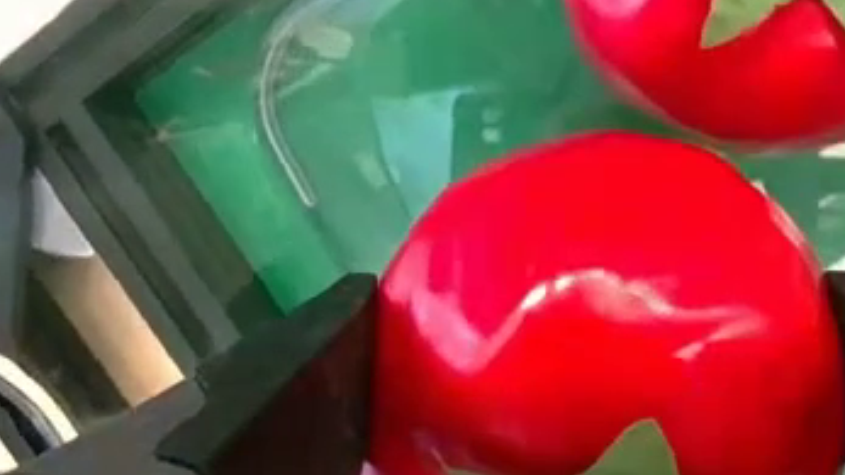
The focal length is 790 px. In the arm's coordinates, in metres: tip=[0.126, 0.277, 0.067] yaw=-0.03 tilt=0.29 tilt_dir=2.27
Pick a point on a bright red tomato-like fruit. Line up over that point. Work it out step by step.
Bright red tomato-like fruit: at (600, 347)
Spot straight below the gripper: (604, 318)
Offset right in the image ≈ 0.002 m
Offset up in the image ≈ 0.004 m
Image right, in the arm's axes = (cos(yaw), sin(yaw)) = (cos(-0.03), sin(-0.03)) = (1.000, -0.030)
Image up, in the arm's axes = (-sin(yaw), cos(yaw)) = (0.030, 1.000)
Move = offset right * image right + offset up * image up = 0.002 * (1.000, -0.030) + 0.004 * (0.030, 1.000) = (0.002, 0.004) m
New position = tip + move = (0.126, 0.277) + (0.002, 0.004) = (0.128, 0.281) m
Length of the move = sqrt(0.002^2 + 0.004^2) = 0.004 m
Lined up before the move (within 0.02 m)? 0.004 < 0.02, so yes
